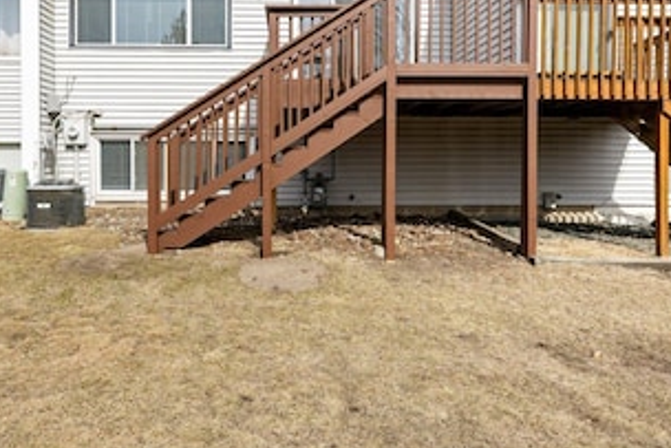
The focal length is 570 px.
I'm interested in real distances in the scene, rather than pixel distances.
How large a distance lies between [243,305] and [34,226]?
4.78 metres

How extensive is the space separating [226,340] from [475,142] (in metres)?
7.06

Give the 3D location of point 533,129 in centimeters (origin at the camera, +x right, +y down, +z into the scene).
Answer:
(222, -111, 662)

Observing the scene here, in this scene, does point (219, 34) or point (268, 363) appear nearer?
point (268, 363)

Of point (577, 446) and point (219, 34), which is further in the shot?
point (219, 34)

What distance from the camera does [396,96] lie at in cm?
656

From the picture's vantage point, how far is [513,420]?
342 centimetres

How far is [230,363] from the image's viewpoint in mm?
3969

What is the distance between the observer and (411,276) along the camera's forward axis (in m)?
6.02

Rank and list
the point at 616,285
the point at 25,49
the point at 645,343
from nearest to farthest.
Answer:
1. the point at 645,343
2. the point at 616,285
3. the point at 25,49

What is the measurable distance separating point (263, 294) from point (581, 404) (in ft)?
9.06

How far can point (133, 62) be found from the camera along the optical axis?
957cm

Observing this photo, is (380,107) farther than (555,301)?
Yes

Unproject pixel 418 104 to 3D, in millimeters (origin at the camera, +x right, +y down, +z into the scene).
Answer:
(1097, -1651, 7738)

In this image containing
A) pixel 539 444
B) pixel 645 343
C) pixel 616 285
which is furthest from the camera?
pixel 616 285

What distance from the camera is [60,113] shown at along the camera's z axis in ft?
31.0

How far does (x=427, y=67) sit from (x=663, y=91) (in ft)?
9.07

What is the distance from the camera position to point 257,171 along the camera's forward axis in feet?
22.0

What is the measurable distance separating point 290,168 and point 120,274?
2.15 metres

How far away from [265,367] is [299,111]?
11.2 ft

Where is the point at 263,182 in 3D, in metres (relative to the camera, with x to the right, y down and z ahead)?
(-0.82, -0.49, 6.33)

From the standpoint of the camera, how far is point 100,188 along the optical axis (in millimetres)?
9888

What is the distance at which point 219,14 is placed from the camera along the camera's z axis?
9.67m
